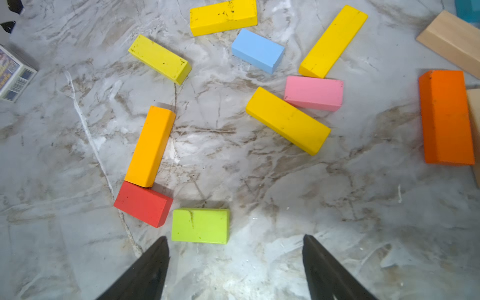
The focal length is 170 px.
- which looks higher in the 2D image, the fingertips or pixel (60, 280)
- the fingertips
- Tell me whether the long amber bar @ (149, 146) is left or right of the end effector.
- left
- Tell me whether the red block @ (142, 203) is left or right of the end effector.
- left
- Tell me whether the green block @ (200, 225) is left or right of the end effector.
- left
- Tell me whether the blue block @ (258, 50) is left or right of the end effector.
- right
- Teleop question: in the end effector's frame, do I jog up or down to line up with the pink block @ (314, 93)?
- up
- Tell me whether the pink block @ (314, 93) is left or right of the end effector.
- right
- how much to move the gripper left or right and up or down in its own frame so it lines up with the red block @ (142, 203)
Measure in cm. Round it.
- 11 centimeters left, then 5 centimeters down
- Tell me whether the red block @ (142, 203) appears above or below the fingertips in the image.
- above
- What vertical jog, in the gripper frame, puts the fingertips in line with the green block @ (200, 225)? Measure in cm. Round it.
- 6 centimeters down
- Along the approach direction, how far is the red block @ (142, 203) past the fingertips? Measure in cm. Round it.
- around 8 centimeters
